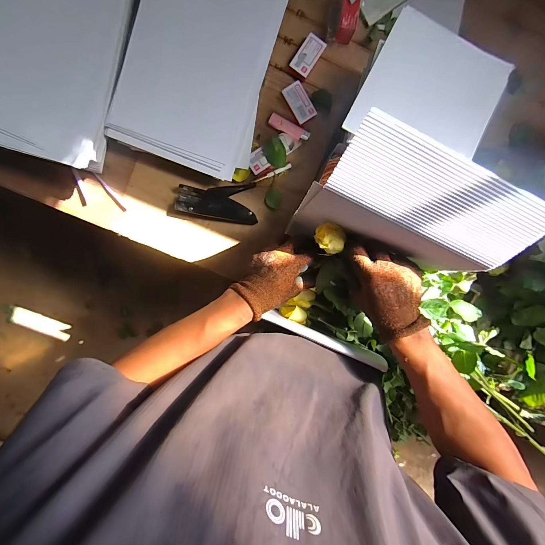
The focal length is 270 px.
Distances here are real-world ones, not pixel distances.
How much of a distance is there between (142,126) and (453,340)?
642mm

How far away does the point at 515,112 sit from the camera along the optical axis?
0.54 metres

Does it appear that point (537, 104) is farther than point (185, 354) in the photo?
Yes

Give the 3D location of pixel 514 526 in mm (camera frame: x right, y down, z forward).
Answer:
(219, 230, 245)

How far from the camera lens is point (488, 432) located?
0.31m

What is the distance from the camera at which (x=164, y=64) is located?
19.01 inches

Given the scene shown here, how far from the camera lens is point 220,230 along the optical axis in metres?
0.54

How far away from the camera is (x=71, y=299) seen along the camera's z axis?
1410mm

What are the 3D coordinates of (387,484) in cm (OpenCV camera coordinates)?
(9.6, 17.8, 22.7)

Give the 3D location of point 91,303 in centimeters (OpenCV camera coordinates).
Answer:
(-93.5, 15.9, 140.6)

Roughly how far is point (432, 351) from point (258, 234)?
357mm

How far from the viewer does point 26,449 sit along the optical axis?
8.22 inches

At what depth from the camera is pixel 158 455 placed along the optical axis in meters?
0.20

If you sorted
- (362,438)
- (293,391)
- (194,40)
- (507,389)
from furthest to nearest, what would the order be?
(507,389), (194,40), (293,391), (362,438)

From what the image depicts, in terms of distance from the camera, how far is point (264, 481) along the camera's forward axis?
0.20 m

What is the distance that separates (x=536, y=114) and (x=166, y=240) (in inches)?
30.16

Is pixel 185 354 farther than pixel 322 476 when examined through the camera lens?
Yes

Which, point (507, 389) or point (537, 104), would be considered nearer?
point (537, 104)

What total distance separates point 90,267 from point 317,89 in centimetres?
137.3

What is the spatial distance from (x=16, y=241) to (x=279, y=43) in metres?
1.65

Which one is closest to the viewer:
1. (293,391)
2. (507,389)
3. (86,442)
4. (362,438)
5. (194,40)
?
(86,442)

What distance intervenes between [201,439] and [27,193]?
0.57m

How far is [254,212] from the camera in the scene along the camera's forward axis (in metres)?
0.53
